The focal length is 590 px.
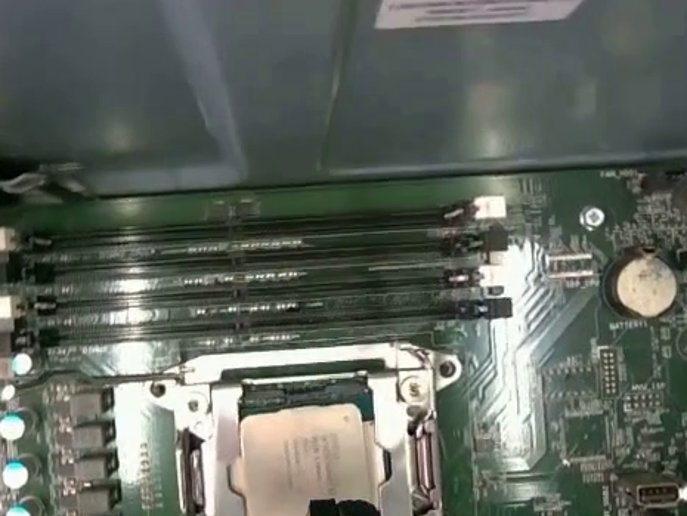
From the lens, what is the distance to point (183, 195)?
18.9 cm

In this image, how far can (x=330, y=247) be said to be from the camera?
191 millimetres

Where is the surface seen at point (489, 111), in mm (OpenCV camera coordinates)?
(34, -34, 141)

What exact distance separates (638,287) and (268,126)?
13.3 cm

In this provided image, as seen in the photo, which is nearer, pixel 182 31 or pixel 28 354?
pixel 182 31

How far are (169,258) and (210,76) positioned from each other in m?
0.090

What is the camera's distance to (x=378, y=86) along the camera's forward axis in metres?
0.119

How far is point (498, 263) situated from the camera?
18.5 cm

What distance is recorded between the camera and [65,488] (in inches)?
6.99

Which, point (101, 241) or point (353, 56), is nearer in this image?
point (353, 56)

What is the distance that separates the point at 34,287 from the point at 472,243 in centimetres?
13.6

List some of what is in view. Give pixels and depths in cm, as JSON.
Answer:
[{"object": "case wall", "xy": [130, 61], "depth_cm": 10.3}, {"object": "cpu", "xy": [306, 451], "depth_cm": 17.8}]

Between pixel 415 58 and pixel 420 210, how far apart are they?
0.295 feet

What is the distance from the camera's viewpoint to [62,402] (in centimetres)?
18.0

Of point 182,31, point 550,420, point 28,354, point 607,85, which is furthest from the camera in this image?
point 550,420

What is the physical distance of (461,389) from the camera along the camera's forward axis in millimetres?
193

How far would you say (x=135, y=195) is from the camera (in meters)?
0.188

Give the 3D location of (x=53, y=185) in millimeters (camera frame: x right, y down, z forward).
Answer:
(-91, -23, 179)
